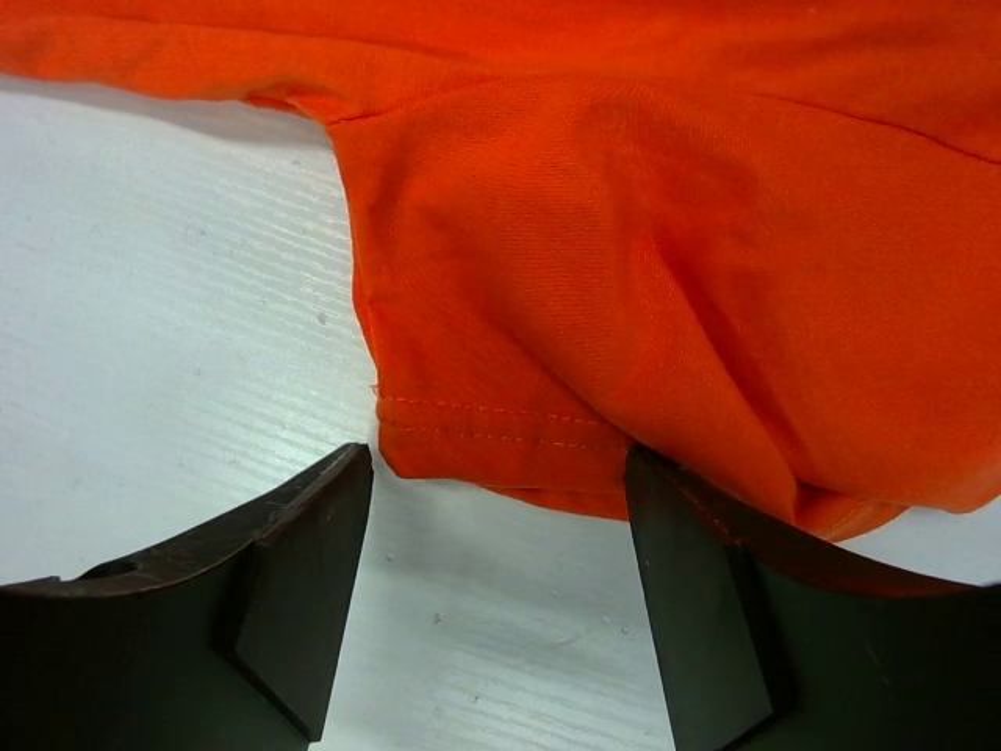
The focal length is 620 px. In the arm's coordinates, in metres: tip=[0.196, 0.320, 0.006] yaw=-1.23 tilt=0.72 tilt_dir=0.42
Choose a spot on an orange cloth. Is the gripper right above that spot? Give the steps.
Orange cloth: pixel (696, 230)
Spot straight below the gripper: (495, 459)
Error right in the image ≈ 0.045 m
Error up in the image ≈ 0.053 m
Image right, in the arm's axes = (cos(yaw), sin(yaw)) = (cos(-1.23), sin(-1.23)) = (0.334, -0.942)
Image up, in the arm's axes = (-sin(yaw), cos(yaw)) = (0.942, 0.334)
Move = error right × image right + error up × image up = 0.045 × (0.334, -0.942) + 0.053 × (0.942, 0.334) = (0.065, -0.025) m
Goal = tip + move = (0.196, 0.320) + (0.065, -0.025) = (0.261, 0.295) m
Distance to move = √(0.065² + (-0.025)²) = 0.070 m
Lined up (within 0.02 m)? 0.070 ≥ 0.02, so no
